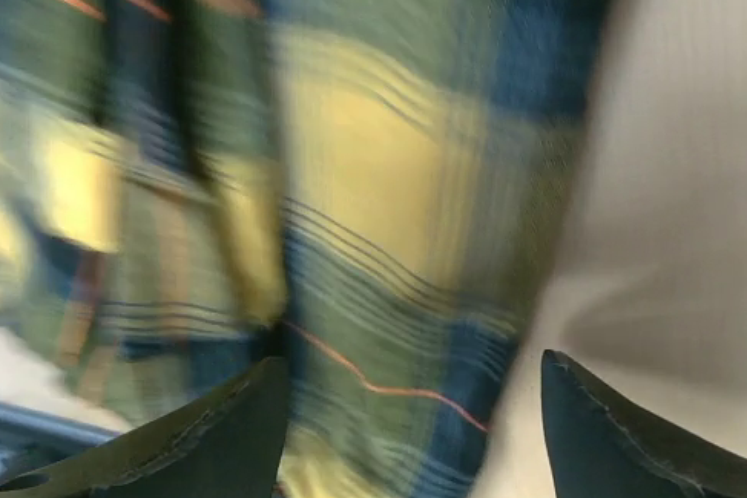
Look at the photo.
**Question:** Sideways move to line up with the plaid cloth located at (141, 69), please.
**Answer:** 6.2 cm left

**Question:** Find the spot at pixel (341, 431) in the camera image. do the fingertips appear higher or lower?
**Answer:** higher

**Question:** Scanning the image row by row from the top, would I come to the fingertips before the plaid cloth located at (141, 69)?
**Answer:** no

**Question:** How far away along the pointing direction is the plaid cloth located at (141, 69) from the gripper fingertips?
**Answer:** 4.7 cm

